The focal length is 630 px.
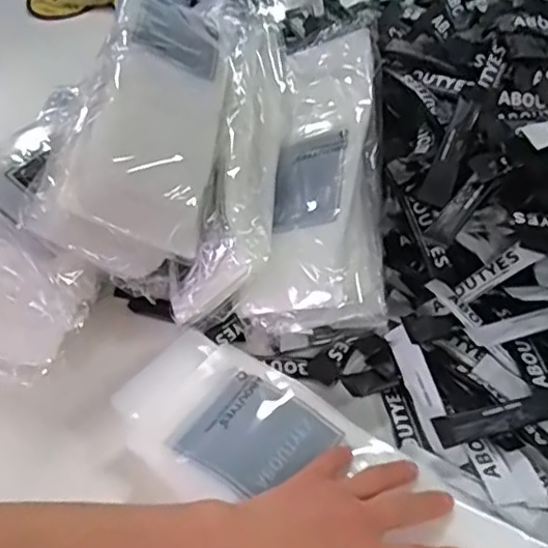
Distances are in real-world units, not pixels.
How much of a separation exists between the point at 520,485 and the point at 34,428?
37.8 cm

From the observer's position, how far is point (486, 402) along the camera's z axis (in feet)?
1.65

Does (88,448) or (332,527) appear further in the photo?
(88,448)

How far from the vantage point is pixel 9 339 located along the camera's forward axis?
0.53m

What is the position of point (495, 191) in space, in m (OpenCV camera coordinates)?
(0.183, -0.069, 0.546)

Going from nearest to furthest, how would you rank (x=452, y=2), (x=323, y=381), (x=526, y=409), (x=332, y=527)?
(x=332, y=527) → (x=526, y=409) → (x=323, y=381) → (x=452, y=2)

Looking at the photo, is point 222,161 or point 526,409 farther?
point 222,161

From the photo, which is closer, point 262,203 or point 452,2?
point 262,203

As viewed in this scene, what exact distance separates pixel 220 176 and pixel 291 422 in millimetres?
219

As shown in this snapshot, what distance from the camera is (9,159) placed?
0.54 metres

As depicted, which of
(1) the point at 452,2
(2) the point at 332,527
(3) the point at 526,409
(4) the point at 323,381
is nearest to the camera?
(2) the point at 332,527

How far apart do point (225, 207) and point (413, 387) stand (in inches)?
8.36

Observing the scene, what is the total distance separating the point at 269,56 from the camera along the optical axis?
2.178 ft

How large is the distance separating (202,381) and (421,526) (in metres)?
0.19

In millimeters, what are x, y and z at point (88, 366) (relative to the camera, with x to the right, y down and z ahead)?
(-163, 81, 543)

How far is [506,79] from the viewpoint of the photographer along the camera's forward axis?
23.87 inches

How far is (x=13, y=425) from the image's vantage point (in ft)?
1.69

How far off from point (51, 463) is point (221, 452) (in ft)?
0.48

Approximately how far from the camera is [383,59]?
0.65 m

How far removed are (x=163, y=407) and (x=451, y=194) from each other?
0.966 ft

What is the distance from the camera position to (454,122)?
0.57 m

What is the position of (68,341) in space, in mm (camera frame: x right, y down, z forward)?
(-181, 59, 545)

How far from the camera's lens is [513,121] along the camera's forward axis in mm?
560
